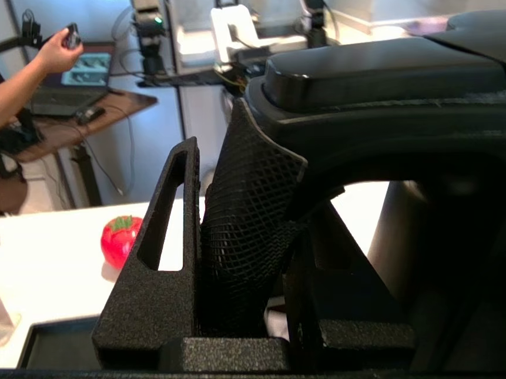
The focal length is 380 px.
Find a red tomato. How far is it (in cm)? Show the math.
Position in the image: (121, 228)
Edges: (107, 261), (127, 216)
Span in the image = √((127 − 107)² + (261 − 216)²) = 49 px
True span ≈ 6.8 cm
Distance from the camera = focal length × true span / span in the image = 380 × 6.8 / 49 = 52.7 cm
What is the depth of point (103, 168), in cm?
192.1
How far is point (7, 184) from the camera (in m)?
1.220
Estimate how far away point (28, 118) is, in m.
1.120
